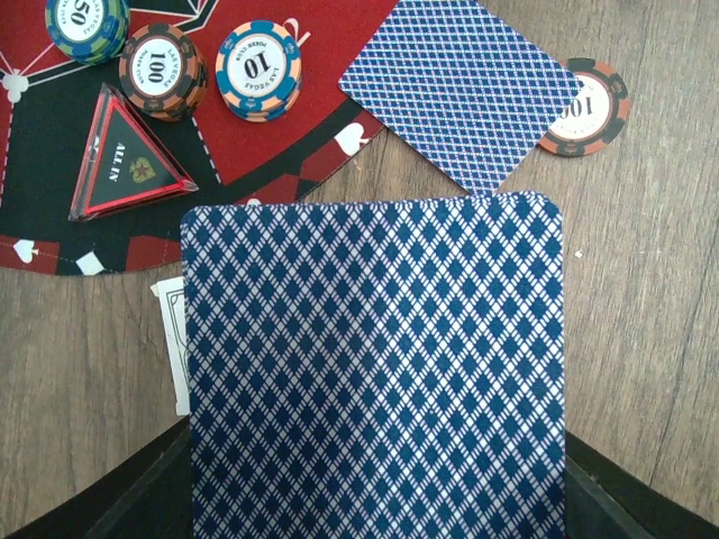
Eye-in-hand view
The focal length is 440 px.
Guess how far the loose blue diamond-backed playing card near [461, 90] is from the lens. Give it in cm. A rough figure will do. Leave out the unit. 19
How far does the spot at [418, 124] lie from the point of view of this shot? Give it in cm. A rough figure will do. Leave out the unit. 19
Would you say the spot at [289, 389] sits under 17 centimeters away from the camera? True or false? True.
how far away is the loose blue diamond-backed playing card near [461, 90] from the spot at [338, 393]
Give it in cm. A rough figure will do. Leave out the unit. 16
